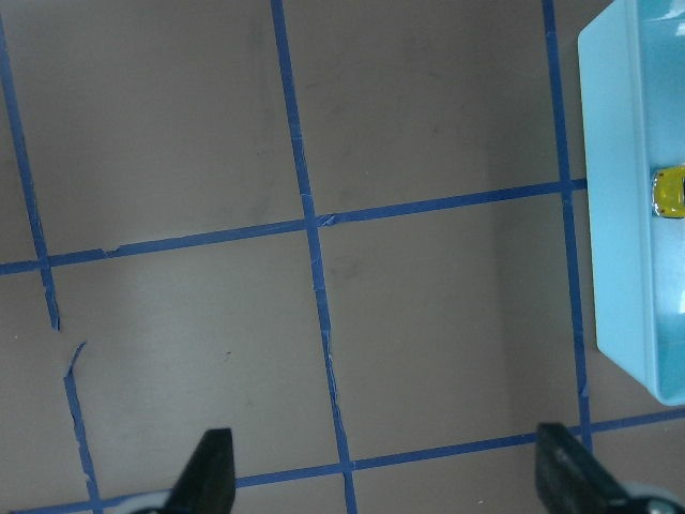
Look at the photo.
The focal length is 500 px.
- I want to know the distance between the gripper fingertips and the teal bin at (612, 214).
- ~34.4 centimeters
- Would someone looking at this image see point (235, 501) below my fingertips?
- yes
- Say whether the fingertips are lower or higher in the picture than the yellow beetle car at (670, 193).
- lower
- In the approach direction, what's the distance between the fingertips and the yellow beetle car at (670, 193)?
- ~28.6 centimeters
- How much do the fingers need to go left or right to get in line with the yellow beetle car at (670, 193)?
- right: 27.3 centimeters
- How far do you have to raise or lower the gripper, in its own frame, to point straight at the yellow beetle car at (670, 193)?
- up: 8.3 centimeters
